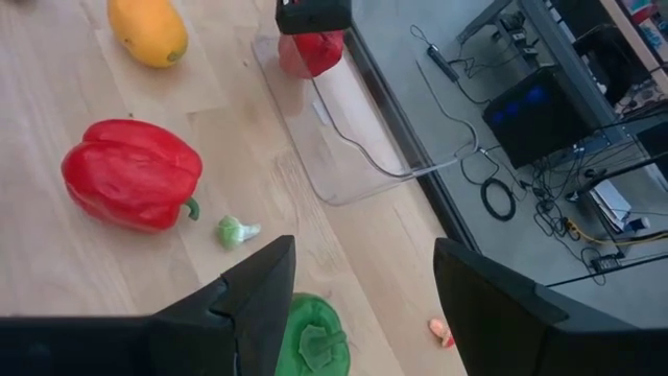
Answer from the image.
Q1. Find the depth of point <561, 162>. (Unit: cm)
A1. It's roughly 247.0 cm from the lens.

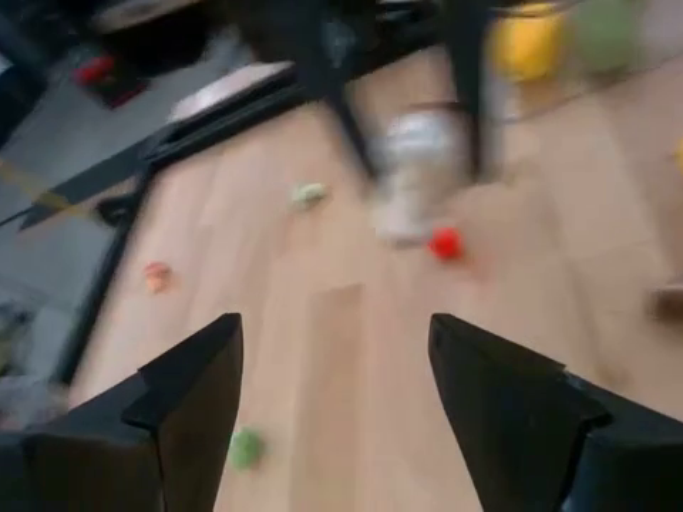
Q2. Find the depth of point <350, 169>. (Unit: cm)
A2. It's roughly 45.9 cm from the lens.

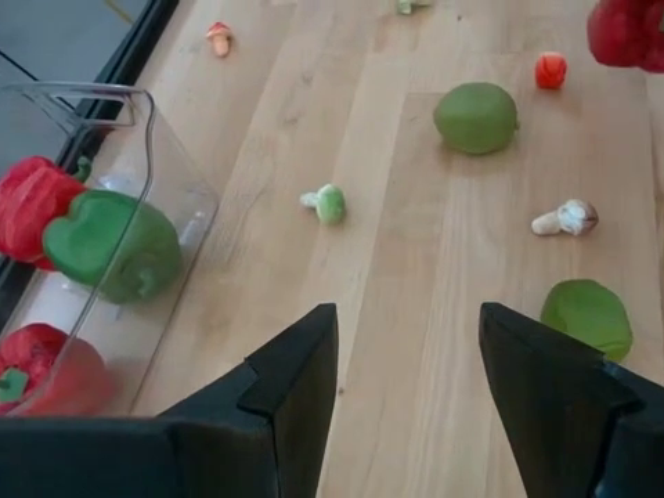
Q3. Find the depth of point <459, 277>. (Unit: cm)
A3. It's roughly 30.3 cm from the lens.

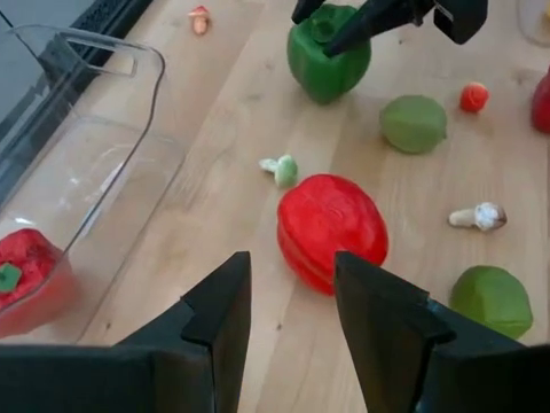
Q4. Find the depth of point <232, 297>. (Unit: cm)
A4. It's roughly 7.6 cm from the lens.

